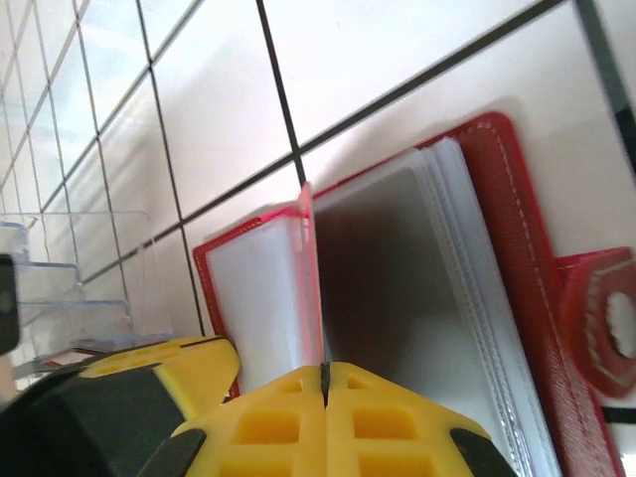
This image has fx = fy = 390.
Point (526, 80) lies at roughly 10.0 cm from the camera.
Taking depth into account, point (339, 196) and point (74, 31) are 31.9 cm apart.
The depth of point (15, 283) is 17.9 cm.
The distance separating point (457, 237) and point (526, 80) is roughly 4.4 cm.
The camera sees point (457, 237) at a depth of 11.1 cm.
